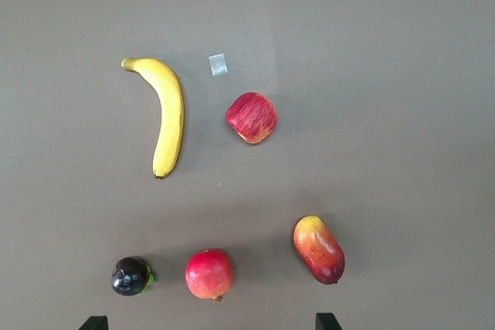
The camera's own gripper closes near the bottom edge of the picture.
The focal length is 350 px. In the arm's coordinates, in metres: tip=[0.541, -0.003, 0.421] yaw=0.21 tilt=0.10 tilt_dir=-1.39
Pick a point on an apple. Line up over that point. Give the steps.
Apple: at (253, 117)
Going straight down, the gripper lands at: (231, 177)
Error right in the picture ~ 0.035 m
Error up in the picture ~ 0.097 m
Picture right, in the arm's axes = (cos(yaw), sin(yaw)) = (cos(0.21), sin(0.21)) = (0.978, 0.208)
Picture up, in the arm's axes = (-sin(yaw), cos(yaw)) = (-0.208, 0.978)
Move = error right * picture right + error up * picture up = 0.035 * (0.978, 0.208) + 0.097 * (-0.208, 0.978) = (0.014, 0.102) m
New position = tip + move = (0.541, -0.003) + (0.014, 0.102) = (0.555, 0.099) m
Distance to move = sqrt(0.014**2 + 0.102**2) = 0.103 m
Lined up already (within 0.02 m)? 0.103 >= 0.02, so no
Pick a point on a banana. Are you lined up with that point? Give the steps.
Banana: at (158, 74)
Going straight down, the gripper lands at: (231, 177)
Error right in the picture ~ -0.106 m
Error up in the picture ~ 0.163 m
Picture right, in the arm's axes = (cos(yaw), sin(yaw)) = (cos(0.21), sin(0.21)) = (0.978, 0.208)
Picture up, in the arm's axes = (-sin(yaw), cos(yaw)) = (-0.208, 0.978)
Move = error right * picture right + error up * picture up = -0.106 * (0.978, 0.208) + 0.163 * (-0.208, 0.978) = (-0.138, 0.137) m
New position = tip + move = (0.541, -0.003) + (-0.138, 0.137) = (0.403, 0.134) m
Distance to move = sqrt((-0.138)**2 + 0.137**2) = 0.194 m
Lined up (within 0.02 m)? 0.194 >= 0.02, so no
